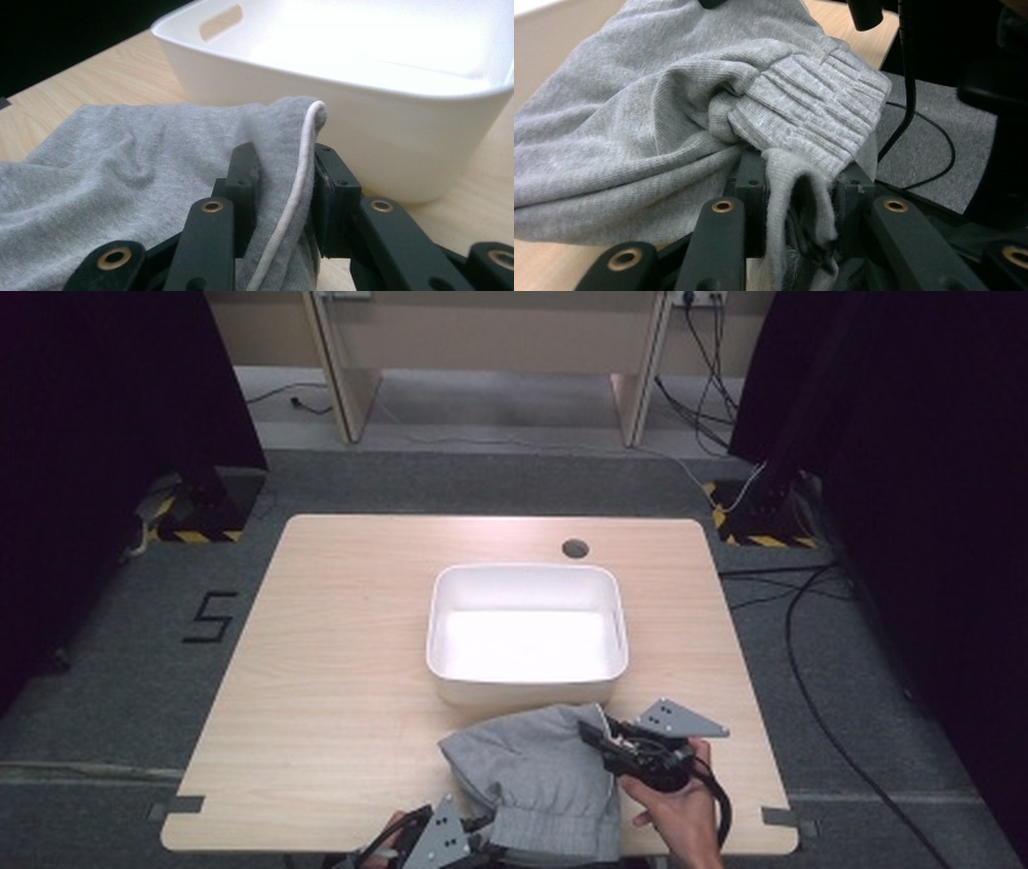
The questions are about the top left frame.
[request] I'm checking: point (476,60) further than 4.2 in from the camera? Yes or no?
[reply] Yes.
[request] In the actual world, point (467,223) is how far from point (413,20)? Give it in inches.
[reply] Approx. 8.0 in.
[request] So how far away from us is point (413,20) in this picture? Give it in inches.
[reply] Approx. 10.4 in.
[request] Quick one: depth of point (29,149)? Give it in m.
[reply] Approx. 0.309 m.
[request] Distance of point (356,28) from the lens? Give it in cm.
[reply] Approx. 30.2 cm.
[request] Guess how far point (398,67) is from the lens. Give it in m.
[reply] Approx. 0.281 m.
